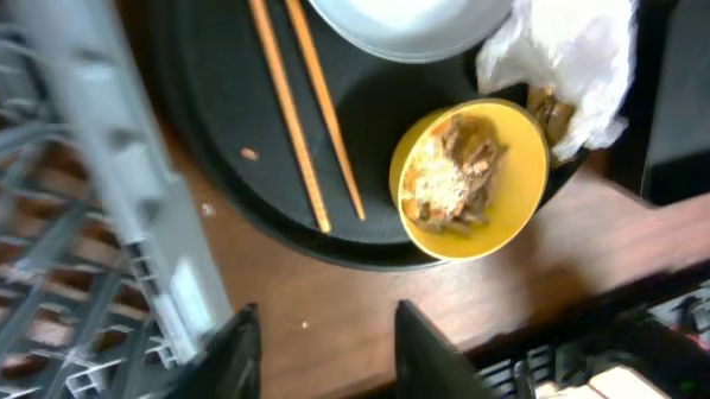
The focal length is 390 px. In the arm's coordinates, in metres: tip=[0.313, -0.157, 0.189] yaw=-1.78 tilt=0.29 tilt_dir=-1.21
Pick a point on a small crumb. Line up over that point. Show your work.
Small crumb: at (247, 151)
Spot straight below the gripper: (263, 152)
Offset right in the image ≈ -0.012 m
Offset up in the image ≈ 0.002 m
Image right, in the arm's axes = (cos(yaw), sin(yaw)) = (cos(-1.78), sin(-1.78)) = (-0.208, -0.978)
Image up, in the arm's axes = (-sin(yaw), cos(yaw)) = (0.978, -0.208)
Move = offset right · image right + offset up · image up = -0.012 · (-0.208, -0.978) + 0.002 · (0.978, -0.208) = (0.004, 0.011) m
Goal = tip + move = (0.313, -0.157) + (0.004, 0.011) = (0.317, -0.146) m
Distance to move = √(0.004² + 0.011²) = 0.012 m
Lined up to begin with (within 0.02 m)? 0.012 < 0.02, so yes
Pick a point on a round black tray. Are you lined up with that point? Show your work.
Round black tray: at (217, 90)
Spot straight below the gripper: (263, 152)
Offset right in the image ≈ -0.029 m
Offset up in the image ≈ 0.044 m
Image right, in the arm's axes = (cos(yaw), sin(yaw)) = (cos(-1.78), sin(-1.78)) = (-0.208, -0.978)
Image up, in the arm's axes = (-sin(yaw), cos(yaw)) = (0.978, -0.208)
Move = offset right · image right + offset up · image up = -0.029 · (-0.208, -0.978) + 0.044 · (0.978, -0.208) = (0.049, 0.019) m
Goal = tip + move = (0.313, -0.157) + (0.049, 0.019) = (0.362, -0.138) m
Distance to move = √(0.049² + 0.019²) = 0.053 m
Lined up (within 0.02 m)? 0.053 ≥ 0.02, so no
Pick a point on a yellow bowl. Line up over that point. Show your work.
Yellow bowl: at (521, 185)
Spot straight below the gripper: (263, 152)
Offset right in the image ≈ 0.195 m
Offset up in the image ≈ -0.028 m
Image right, in the arm's axes = (cos(yaw), sin(yaw)) = (cos(-1.78), sin(-1.78)) = (-0.208, -0.978)
Image up, in the arm's axes = (-sin(yaw), cos(yaw)) = (0.978, -0.208)
Move = offset right · image right + offset up · image up = 0.195 · (-0.208, -0.978) + (-0.028) · (0.978, -0.208) = (-0.068, -0.185) m
Goal = tip + move = (0.313, -0.157) + (-0.068, -0.185) = (0.245, -0.342) m
Distance to move = √((-0.068)² + (-0.185)²) = 0.197 m
Lined up to begin with (within 0.02 m)? 0.197 ≥ 0.02, so no
